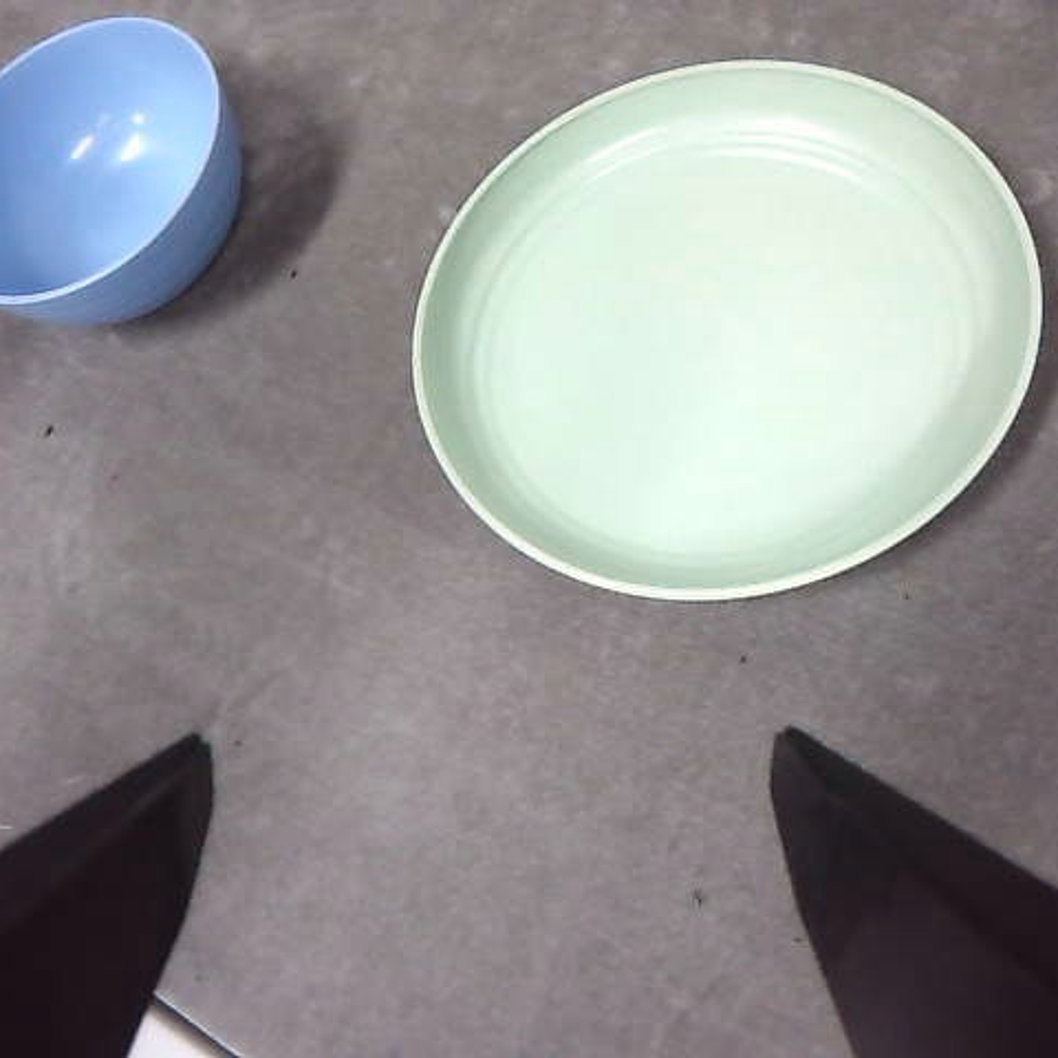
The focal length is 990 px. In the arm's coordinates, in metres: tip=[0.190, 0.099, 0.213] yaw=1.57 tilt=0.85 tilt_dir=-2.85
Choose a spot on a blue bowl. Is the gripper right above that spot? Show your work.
Blue bowl: pixel (84, 168)
Going straight down, the gripper lands at: (697, 895)
Gap right in the image ≈ -0.241 m
Gap up in the image ≈ 0.307 m
Image right, in the arm's axes = (cos(yaw), sin(yaw)) = (cos(1.57), sin(1.57)) = (0.001, 1.000)
Image up, in the arm's axes = (-sin(yaw), cos(yaw)) = (-1.000, 0.001)
Move = gap right * image right + gap up * image up = -0.241 * (0.001, 1.000) + 0.307 * (-1.000, 0.001) = (-0.307, -0.241) m
Goal = tip + move = (0.190, 0.099) + (-0.307, -0.241) = (-0.117, -0.142) m
Length of the move = sqrt((-0.307)^2 + (-0.241)^2) = 0.390 m
Lined up (within 0.02 m)? 0.390 >= 0.02, so no
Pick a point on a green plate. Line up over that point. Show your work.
Green plate: pixel (728, 329)
Going straight down, the gripper lands at: (697, 895)
Gap right in the image ≈ 0.027 m
Gap up in the image ≈ 0.186 m
Image right, in the arm's axes = (cos(yaw), sin(yaw)) = (cos(1.57), sin(1.57)) = (0.001, 1.000)
Image up, in the arm's axes = (-sin(yaw), cos(yaw)) = (-1.000, 0.001)
Move = gap right * image right + gap up * image up = 0.027 * (0.001, 1.000) + 0.186 * (-1.000, 0.001) = (-0.186, 0.027) m
Goal = tip + move = (0.190, 0.099) + (-0.186, 0.027) = (0.004, 0.126) m
Length of the move = sqrt((-0.186)^2 + 0.027^2) = 0.188 m
Lined up to begin with (within 0.02 m)? 0.188 >= 0.02, so no
